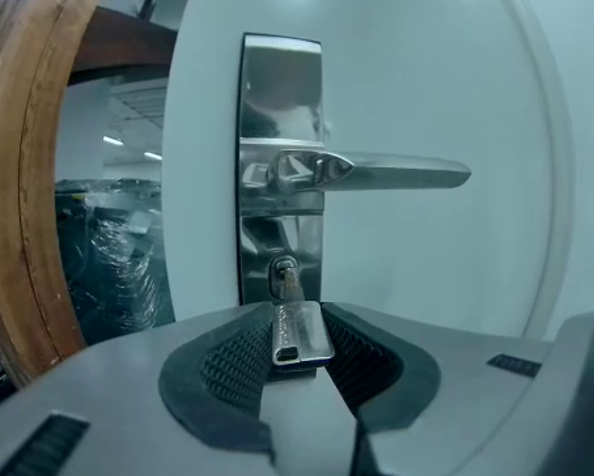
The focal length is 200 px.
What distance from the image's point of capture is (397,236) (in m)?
0.183

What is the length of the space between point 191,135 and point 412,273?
0.245 metres

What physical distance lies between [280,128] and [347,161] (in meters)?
0.062

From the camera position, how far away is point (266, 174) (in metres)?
0.135

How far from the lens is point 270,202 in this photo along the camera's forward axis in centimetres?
14.3

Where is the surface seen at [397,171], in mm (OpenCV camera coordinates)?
(62, -40, 110)

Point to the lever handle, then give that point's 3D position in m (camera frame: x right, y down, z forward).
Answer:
(397, 175), at (0.063, -0.038, 0.112)

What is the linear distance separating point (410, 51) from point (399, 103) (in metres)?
0.079

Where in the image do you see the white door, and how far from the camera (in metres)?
[435, 72], 0.155 metres

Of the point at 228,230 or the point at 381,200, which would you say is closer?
the point at 228,230

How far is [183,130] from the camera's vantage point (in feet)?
0.385

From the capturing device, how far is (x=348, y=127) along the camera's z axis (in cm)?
14.7

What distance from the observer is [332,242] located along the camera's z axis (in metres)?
0.166

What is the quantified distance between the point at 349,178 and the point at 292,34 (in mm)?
145

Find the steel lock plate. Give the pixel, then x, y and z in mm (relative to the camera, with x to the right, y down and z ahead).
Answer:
(281, 92), at (-11, -110, 124)

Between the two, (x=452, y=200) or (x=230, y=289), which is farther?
(x=452, y=200)

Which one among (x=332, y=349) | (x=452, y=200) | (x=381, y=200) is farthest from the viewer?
(x=452, y=200)

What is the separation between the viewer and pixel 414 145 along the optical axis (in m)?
0.166

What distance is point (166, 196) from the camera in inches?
4.89

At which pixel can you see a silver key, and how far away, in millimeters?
[296,331], 100 millimeters

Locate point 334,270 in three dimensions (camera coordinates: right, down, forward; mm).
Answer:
(32, 28, 172)
